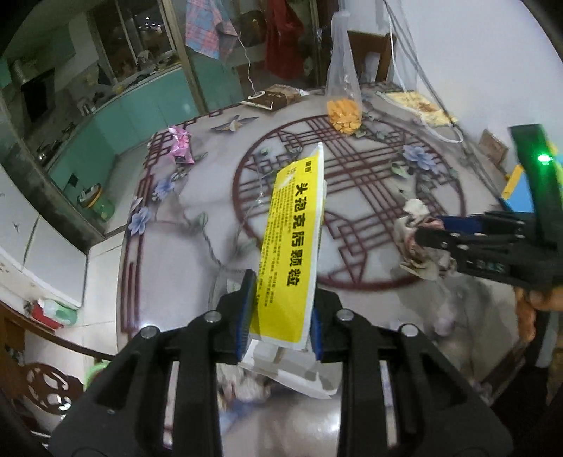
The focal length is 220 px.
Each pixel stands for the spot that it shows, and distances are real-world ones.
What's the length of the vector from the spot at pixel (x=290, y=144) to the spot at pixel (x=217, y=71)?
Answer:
It's about 33.7 in.
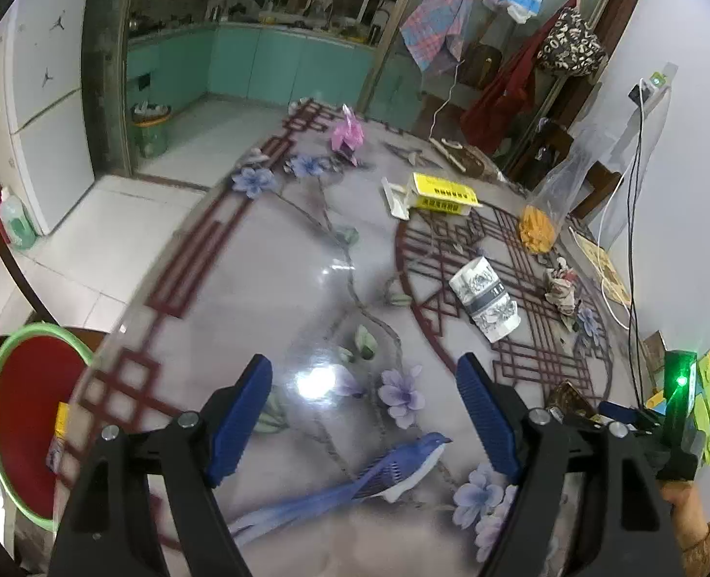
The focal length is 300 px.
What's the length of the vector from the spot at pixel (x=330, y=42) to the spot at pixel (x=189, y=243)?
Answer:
It's about 94.9 in.
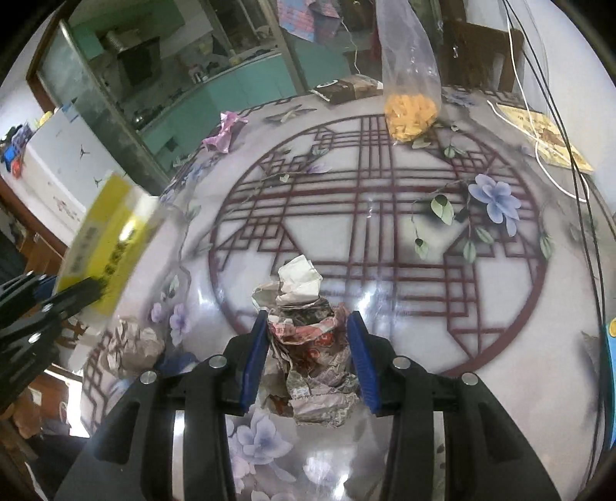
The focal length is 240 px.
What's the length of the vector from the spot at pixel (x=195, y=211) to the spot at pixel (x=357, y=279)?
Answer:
It's about 11.3 in.
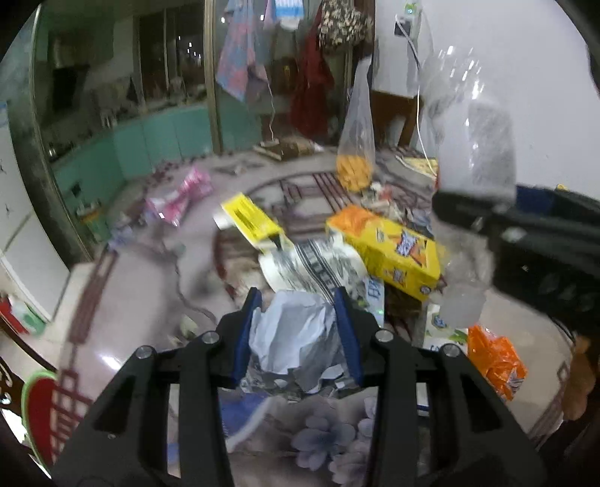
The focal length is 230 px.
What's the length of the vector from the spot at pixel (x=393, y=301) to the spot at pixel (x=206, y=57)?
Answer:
It's about 44.9 in.
